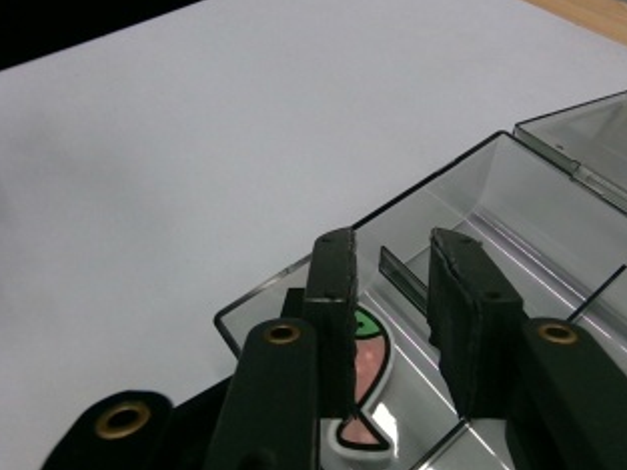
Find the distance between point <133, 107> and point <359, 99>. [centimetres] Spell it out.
thirteen centimetres
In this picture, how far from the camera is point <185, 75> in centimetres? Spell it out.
twenty-eight centimetres
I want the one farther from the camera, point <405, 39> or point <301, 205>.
point <405, 39>
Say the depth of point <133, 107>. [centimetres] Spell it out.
twenty-six centimetres
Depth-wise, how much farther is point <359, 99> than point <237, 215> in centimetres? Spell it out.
four centimetres
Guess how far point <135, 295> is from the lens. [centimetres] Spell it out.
eighteen centimetres
